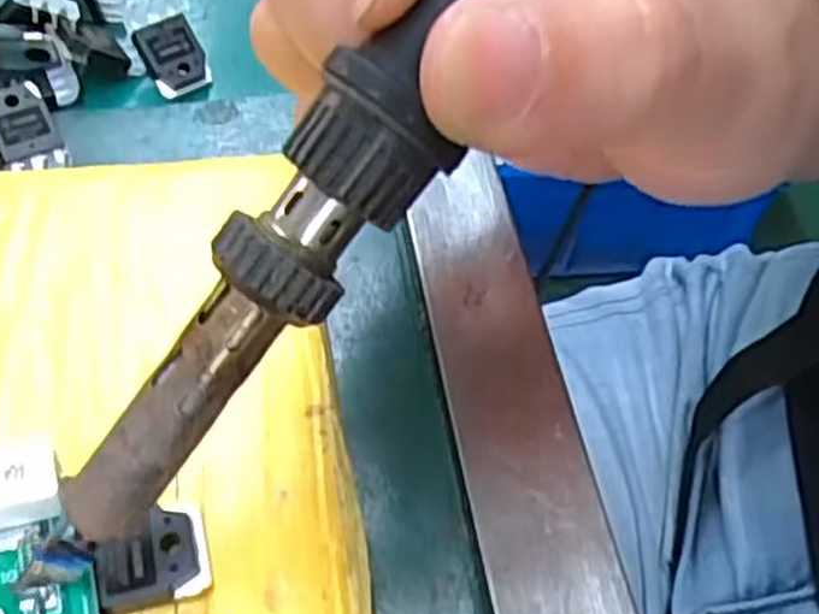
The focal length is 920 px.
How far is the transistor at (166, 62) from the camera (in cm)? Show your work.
Edges: (157, 20), (191, 95)
Physical size ≈ 2.2 cm
Apparent size = √((191 − 157)² + (95 − 20)²) = 82 px
Distance from the camera = focal length × physical size / apparent size = 920 × 2.2 / 82 = 24.7 cm
